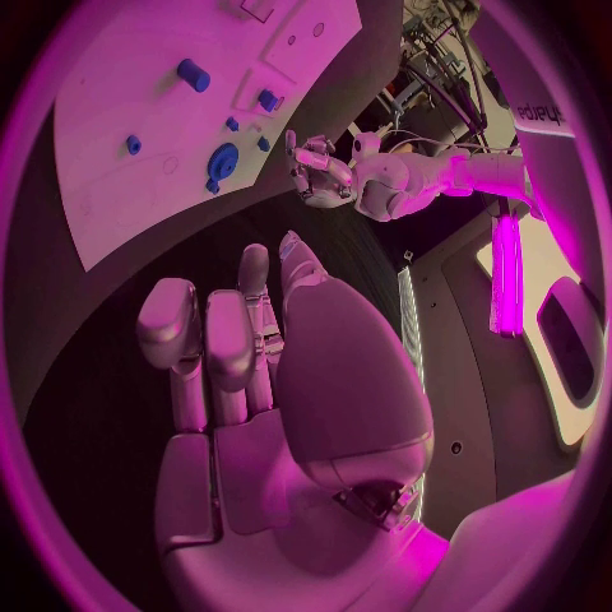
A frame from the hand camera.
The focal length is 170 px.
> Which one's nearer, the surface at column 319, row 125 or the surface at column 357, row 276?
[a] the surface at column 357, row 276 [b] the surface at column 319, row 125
b
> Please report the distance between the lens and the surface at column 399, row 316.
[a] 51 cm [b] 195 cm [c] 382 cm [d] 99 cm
b
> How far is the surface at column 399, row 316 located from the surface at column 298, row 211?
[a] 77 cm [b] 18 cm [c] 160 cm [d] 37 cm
c
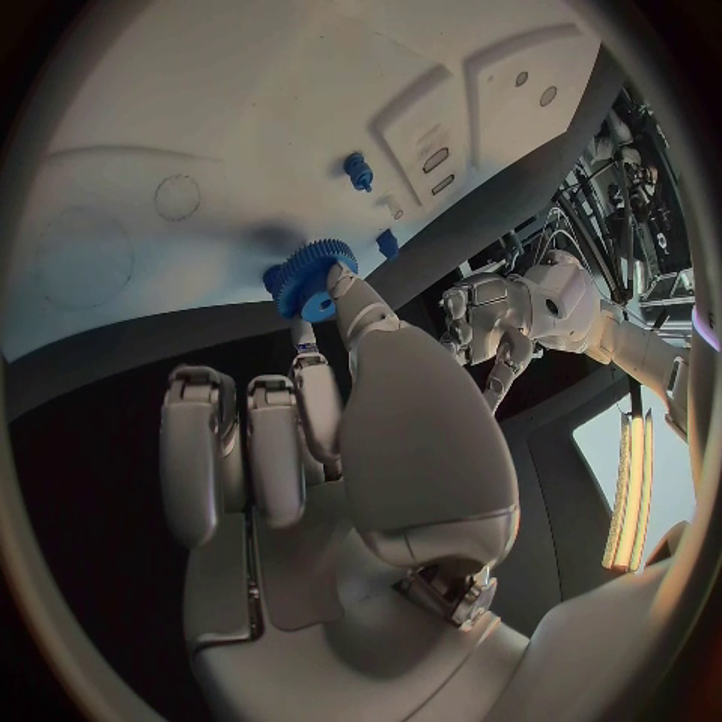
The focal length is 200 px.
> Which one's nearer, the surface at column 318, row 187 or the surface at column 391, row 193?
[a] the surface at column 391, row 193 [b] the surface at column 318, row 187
b
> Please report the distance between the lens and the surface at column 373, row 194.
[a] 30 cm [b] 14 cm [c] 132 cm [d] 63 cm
b
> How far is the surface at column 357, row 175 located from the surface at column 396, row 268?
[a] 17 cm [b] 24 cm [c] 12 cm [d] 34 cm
b
